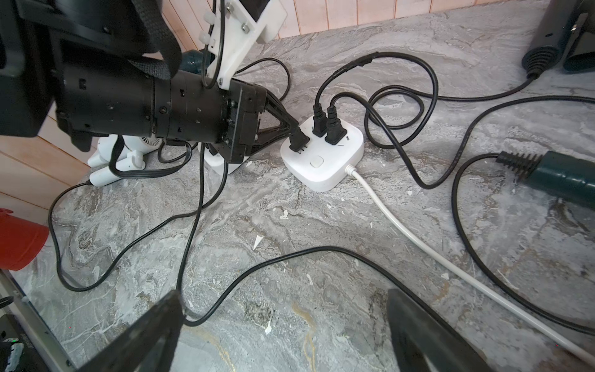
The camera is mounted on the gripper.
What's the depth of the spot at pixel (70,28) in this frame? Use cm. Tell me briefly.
I'd estimate 12.2 centimetres.
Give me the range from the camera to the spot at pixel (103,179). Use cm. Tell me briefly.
46.1 centimetres or so.
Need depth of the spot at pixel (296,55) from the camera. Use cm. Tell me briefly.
Somewhere near 49.1 centimetres.
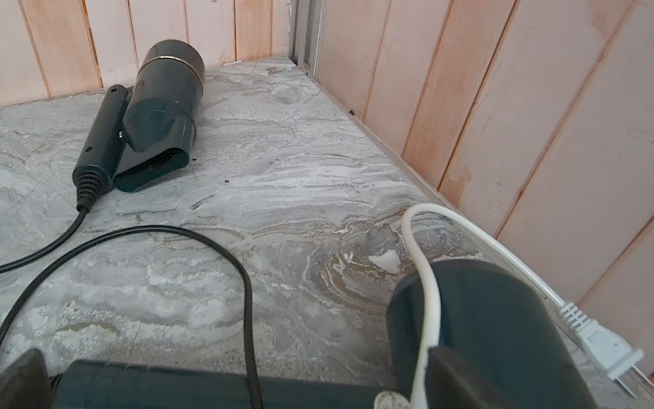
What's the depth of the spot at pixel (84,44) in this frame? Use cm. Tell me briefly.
I'd estimate 39.3 centimetres.
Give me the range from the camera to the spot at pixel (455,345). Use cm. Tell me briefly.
19.2 centimetres or so.
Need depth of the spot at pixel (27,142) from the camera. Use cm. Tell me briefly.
Somewhere near 33.0 centimetres.
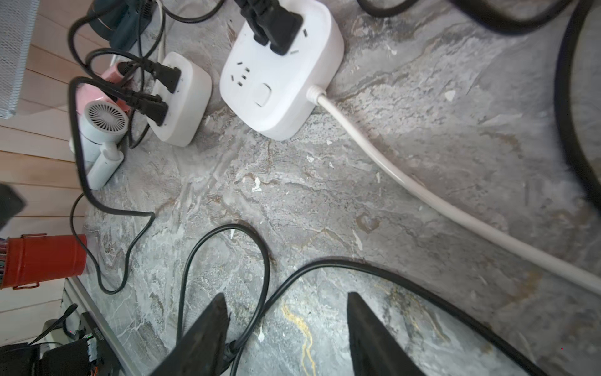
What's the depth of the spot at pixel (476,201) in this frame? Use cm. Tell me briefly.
I'd estimate 11.3 centimetres.
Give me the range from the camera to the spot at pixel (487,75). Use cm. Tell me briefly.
11.6 centimetres or so.
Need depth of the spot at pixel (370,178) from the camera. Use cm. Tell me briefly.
Somewhere near 14.5 centimetres.
